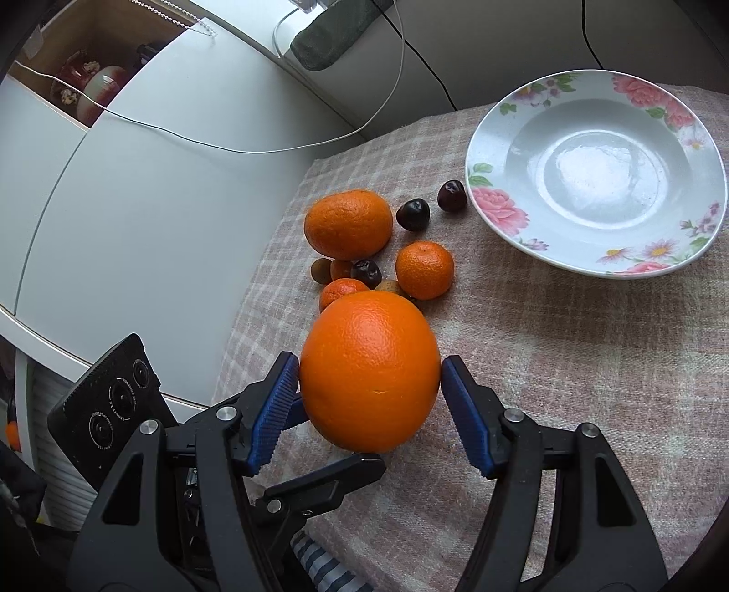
Q: Which side edge of the frame is the white flowered plate located at (591, 169) closest to: left or right?
A: right
Q: Which half of the frame is the worse place to drop a tool that must not touch the part of the white flowered plate located at (591, 169), left or right?
A: right
